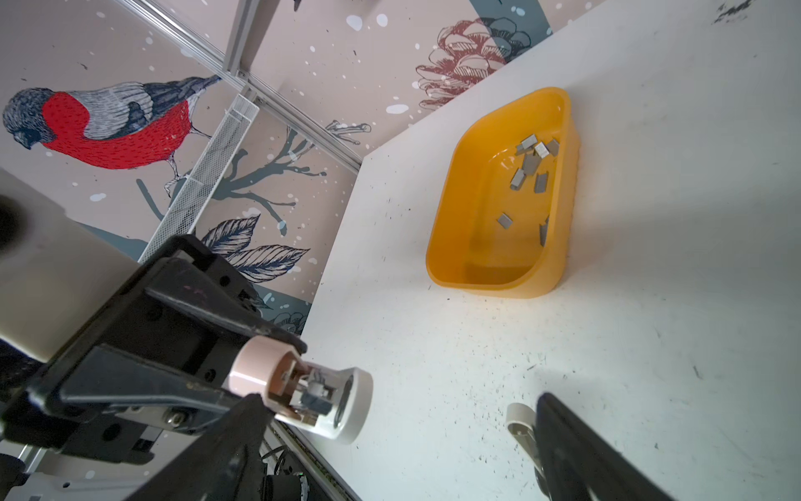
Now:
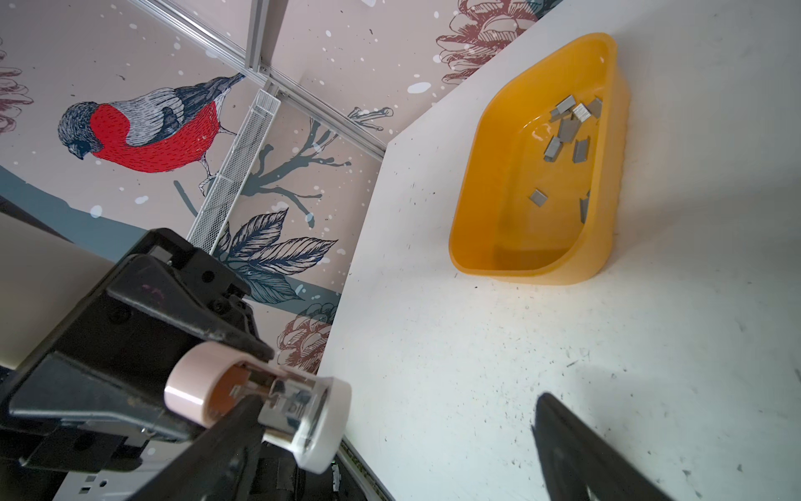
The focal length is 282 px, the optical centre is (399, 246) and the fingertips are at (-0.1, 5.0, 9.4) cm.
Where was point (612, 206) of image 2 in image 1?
[565, 233]
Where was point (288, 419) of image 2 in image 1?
[321, 402]
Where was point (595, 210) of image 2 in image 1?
[553, 235]
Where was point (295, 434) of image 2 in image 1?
[320, 418]
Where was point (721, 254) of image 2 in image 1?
[646, 276]
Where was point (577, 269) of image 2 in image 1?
[537, 285]
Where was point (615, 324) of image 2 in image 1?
[567, 333]
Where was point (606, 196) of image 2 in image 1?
[561, 223]
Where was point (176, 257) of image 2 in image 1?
[196, 261]
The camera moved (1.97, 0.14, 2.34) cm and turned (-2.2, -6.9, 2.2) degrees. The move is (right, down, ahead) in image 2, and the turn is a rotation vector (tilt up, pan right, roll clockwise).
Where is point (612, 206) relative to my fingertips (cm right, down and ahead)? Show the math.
Same point in image 1: (565, 233)
Lens distortion: small
With the camera's turn undone = (565, 233) rotated by (2.2, 6.9, -2.2) degrees = (614, 213)
Shift in y = 213 − 206 = 7 px, too small to triangulate
Depth by eye ≈ 24.7 cm
Right of the camera ≈ 18.7 cm
Down from the camera ≈ -3.2 cm
Offset = (right, down, depth) − fingertips = (18.7, -3.2, 24.7) − (-0.1, 5.0, 9.4) = (18.8, -8.2, 15.3) cm
Between the fingers? no
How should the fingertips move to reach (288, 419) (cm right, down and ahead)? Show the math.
Same point in image 1: (321, 402)
Lens distortion: small
With the camera's turn undone = (321, 402) rotated by (2.2, 6.9, -2.2) degrees = (363, 387)
Shift in x = 363 − 288 = 75 px
Pixels from centre = 363 − 399 = -36 px
Depth = (focal length × move right − pixels from centre × move ahead) / shift = (282 × 1.97 − (-36) × 2.34) / 75 = (555.54 − (-84.24)) / 75 = 639.78 / 75 = 8.5 cm
Right of the camera ≈ -3.4 cm
Down from the camera ≈ 4.9 cm
Offset = (right, down, depth) − fingertips = (-3.4, 4.9, 8.5) − (-0.1, 5.0, 9.4) = (-3.3, -0.1, -0.9) cm
Between the fingers? maybe
